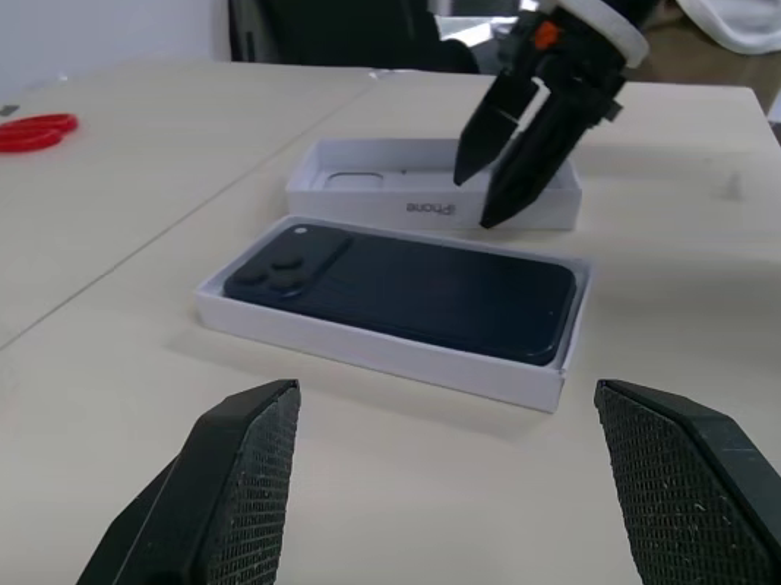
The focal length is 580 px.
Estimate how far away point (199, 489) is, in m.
0.066
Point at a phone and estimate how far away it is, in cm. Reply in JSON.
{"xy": [302, 268], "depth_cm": 27.8}
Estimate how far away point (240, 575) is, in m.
0.069
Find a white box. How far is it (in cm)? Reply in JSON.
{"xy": [527, 385], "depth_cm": 22.6}
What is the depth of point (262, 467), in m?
0.080
